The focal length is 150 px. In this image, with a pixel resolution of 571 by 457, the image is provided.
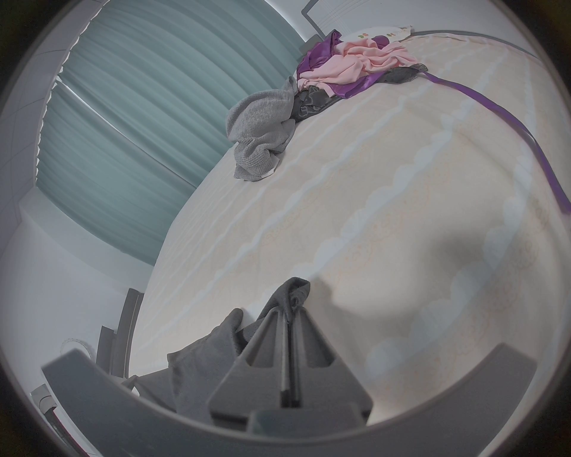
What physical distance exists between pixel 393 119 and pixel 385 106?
4.5 cm

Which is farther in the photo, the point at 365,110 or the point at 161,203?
the point at 161,203

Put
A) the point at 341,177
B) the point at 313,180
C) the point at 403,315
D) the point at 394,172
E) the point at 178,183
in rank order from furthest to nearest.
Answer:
the point at 178,183 → the point at 313,180 → the point at 341,177 → the point at 394,172 → the point at 403,315

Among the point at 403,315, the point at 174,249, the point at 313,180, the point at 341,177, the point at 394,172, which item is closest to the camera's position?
the point at 403,315

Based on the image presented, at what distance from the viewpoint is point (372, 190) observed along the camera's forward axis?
108 millimetres

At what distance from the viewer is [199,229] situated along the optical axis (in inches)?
14.70

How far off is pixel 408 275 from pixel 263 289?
0.11m

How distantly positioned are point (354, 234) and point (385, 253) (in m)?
0.03

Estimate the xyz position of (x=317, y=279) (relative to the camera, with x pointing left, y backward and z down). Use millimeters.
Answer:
(-23, -103, 35)

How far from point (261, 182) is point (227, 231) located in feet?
0.32

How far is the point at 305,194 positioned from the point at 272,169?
11.2cm

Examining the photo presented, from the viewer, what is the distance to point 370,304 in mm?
74

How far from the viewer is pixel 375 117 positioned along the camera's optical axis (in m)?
0.15

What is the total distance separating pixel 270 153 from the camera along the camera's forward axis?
24.7 centimetres

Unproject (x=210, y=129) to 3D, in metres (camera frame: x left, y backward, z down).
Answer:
(0.658, -1.136, -0.873)

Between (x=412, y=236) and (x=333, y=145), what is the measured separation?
0.15 m

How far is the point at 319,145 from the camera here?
194 mm

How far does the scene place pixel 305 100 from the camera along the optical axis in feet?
0.92

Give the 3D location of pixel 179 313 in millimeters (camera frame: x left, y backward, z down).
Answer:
(194, -225, 154)

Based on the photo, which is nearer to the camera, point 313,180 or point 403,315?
point 403,315

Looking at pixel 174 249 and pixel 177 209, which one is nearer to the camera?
pixel 174 249

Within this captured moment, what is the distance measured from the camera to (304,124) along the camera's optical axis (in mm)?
276

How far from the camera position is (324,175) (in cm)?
15.5
